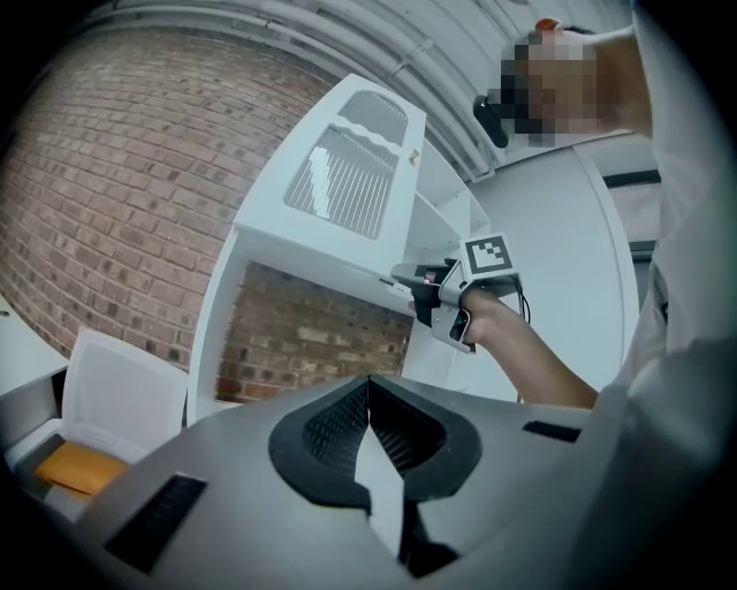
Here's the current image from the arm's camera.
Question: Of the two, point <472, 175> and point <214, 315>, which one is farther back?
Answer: point <472, 175>

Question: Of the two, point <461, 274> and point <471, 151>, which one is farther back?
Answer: point <471, 151>

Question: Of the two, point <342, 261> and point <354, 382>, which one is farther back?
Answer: point <342, 261>

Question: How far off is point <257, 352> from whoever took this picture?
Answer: 49.6 cm

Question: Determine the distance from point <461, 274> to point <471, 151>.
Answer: 142.3 cm

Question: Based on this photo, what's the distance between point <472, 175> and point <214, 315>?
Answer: 182.7 cm

